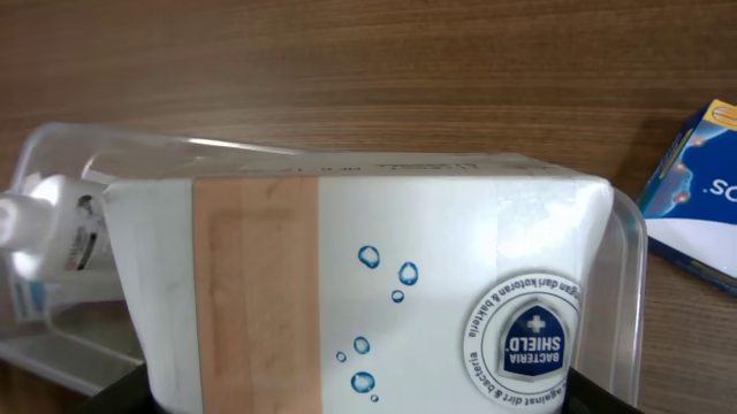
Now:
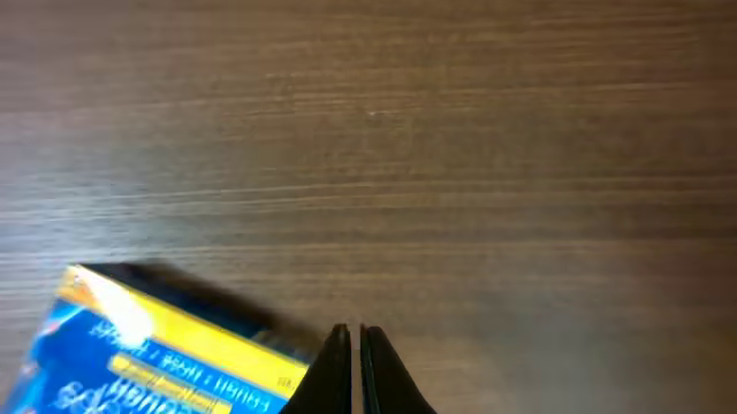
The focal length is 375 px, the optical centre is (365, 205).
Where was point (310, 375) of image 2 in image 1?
on the gripper
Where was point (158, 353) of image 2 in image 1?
out of view
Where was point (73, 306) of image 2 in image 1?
[719, 127]
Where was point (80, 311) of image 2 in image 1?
[725, 130]
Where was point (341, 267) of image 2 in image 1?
out of view
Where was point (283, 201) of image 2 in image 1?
out of view
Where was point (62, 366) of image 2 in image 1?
[709, 168]
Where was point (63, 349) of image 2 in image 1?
[713, 156]
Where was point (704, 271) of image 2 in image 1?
out of view
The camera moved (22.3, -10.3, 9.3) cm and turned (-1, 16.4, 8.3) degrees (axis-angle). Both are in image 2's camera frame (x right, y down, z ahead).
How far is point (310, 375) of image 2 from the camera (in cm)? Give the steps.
Same point in image 1: it moves with the camera, so can't triangulate
Estimated depth ≈ 6.7 cm
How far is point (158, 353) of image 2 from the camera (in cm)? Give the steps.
Same point in image 1: out of view, so can't triangulate
Estimated depth ≈ 13.6 cm
